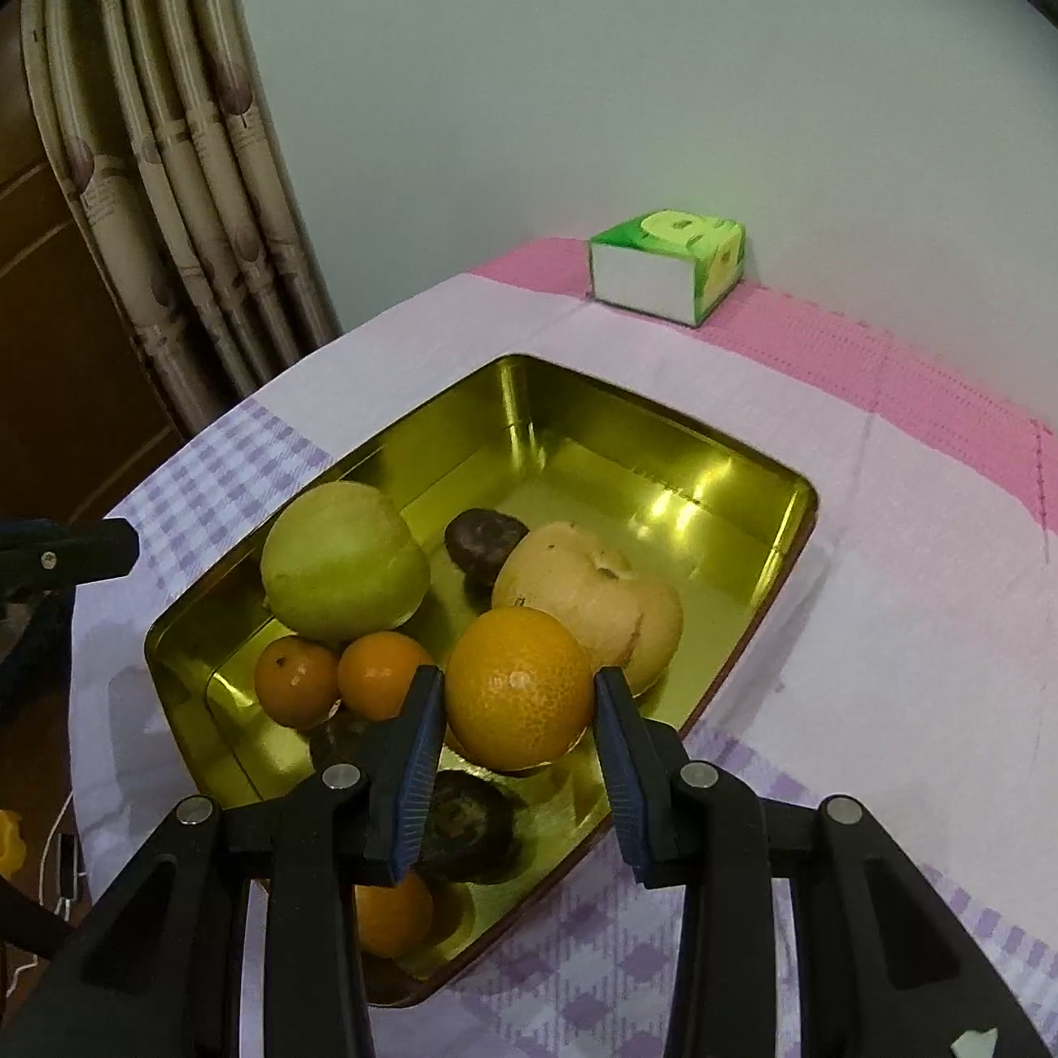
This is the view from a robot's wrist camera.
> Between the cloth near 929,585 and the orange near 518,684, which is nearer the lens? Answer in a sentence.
Between the cloth near 929,585 and the orange near 518,684, the nearer to the camera turns out to be the orange.
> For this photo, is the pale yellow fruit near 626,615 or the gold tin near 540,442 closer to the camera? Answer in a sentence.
Of the pale yellow fruit near 626,615 and the gold tin near 540,442, the lower depth value goes to the pale yellow fruit.
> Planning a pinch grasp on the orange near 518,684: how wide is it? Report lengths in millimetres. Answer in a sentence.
The real-world width of the orange near 518,684 is close to 33 mm.
